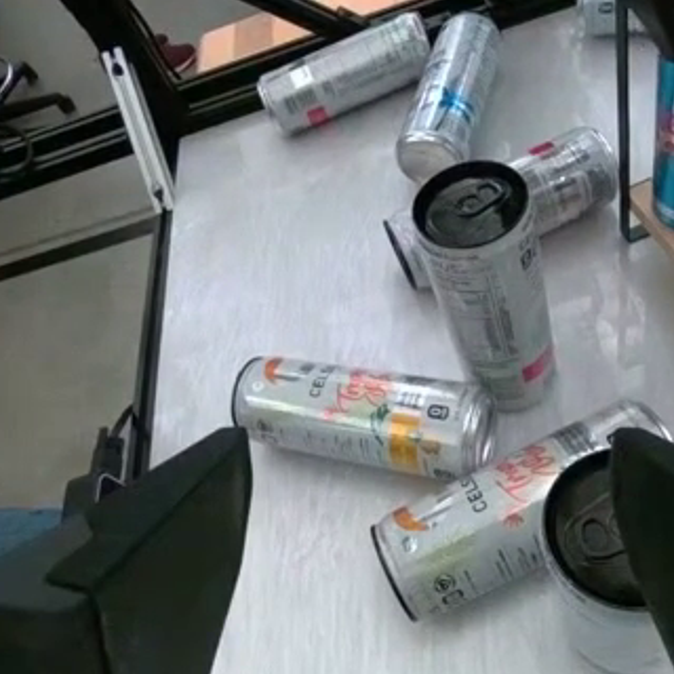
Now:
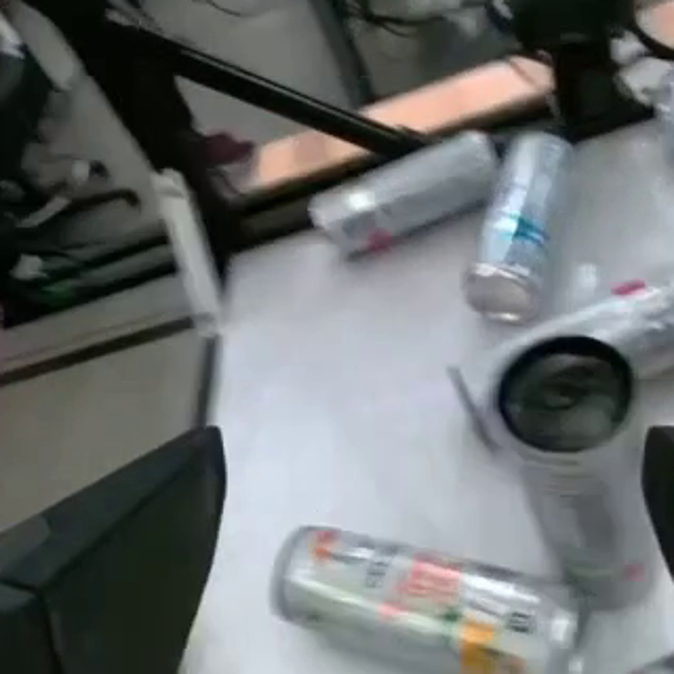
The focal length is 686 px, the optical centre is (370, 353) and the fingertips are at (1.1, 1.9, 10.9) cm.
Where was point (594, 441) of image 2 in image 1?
[492, 237]
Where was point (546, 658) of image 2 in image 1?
[459, 440]
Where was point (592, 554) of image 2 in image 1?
[498, 356]
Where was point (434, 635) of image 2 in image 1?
[367, 430]
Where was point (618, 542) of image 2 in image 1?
[517, 341]
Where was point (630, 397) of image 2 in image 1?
[525, 206]
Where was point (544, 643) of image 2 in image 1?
[457, 428]
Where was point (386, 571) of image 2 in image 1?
[325, 383]
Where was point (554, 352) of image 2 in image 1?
[464, 177]
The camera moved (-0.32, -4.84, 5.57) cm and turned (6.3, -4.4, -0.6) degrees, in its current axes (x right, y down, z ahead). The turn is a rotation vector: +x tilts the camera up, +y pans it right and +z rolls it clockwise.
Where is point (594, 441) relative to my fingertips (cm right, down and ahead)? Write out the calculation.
Same point in image 1: (492, 237)
Lens distortion: small
Corrected for the turn = (492, 237) rotated by (-6.3, 4.4, 0.6) degrees = (546, 314)
Parallax in y = 314 - 441 = -127 px
Pixels from centre = 314 - 353 = -39 px
Depth = (focal length * move down - pixels from centre * move ahead) / parallax = (686 * (-4.84) - (-39) * 5.57) / (-127) = (-3320.24 - (-217.23)) / (-127) = -3103.01 / (-127) = 24.4 cm
Right of the camera = (x - centre x) * depth / focal length = (594 - 370) * 24.4 / 686 = 8.0 cm
Down from the camera = (y - centre y) * depth / focal length = (441 - 353) * 24.4 / 686 = 3.1 cm
From the fingertips = (right, down, depth) - fingertips = (8.0, 3.1, 24.4) - (1.1, 1.9, 10.9) = (6.9, 1.2, 13.5) cm
Is that point where the fingertips would close? no
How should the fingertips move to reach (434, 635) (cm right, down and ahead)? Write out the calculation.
Same point in image 1: (367, 430)
Lens distortion: small
Corrected for the turn = (367, 430) rotated by (-6.3, 4.4, 0.6) degrees = (419, 508)
Parallax in y = 508 - 635 = -127 px
Pixels from centre = 508 - 353 = 155 px
Depth = (focal length * move down - pixels from centre * move ahead) / parallax = (686 * (-4.84) - 155 * 5.57) / (-127) = (-3320.24 - 863.35) / (-127) = -4183.59 / (-127) = 32.9 cm
Right of the camera = (x - centre x) * depth / focal length = (434 - 370) * 32.9 / 686 = 3.1 cm
Down from the camera = (y - centre y) * depth / focal length = (635 - 353) * 32.9 / 686 = 13.5 cm
From the fingertips = (right, down, depth) - fingertips = (3.1, 13.5, 32.9) - (1.1, 1.9, 10.9) = (2.0, 11.6, 22.0) cm
Is that point where the fingertips would close? no
